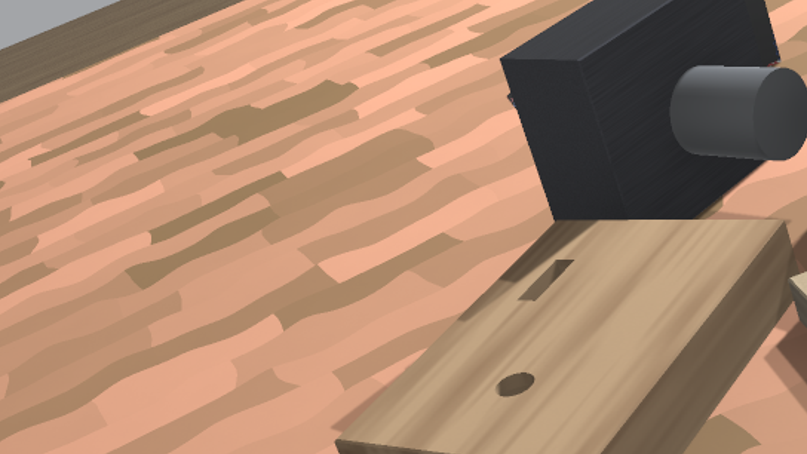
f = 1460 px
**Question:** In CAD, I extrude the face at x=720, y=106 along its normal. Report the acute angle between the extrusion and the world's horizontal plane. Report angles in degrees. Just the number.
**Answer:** 35

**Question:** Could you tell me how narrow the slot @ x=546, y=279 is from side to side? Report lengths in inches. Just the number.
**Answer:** 0.2

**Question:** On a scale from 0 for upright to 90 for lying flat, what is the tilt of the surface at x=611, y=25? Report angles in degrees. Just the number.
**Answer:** 90

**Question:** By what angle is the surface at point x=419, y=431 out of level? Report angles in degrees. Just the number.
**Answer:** 0

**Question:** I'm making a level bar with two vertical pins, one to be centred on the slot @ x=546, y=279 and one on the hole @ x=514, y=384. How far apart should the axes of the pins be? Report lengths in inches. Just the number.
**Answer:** 1.9

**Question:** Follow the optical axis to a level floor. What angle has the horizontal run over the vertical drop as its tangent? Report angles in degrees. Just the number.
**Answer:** 68

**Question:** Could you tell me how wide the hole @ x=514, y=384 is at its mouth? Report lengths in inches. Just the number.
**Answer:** 0.4

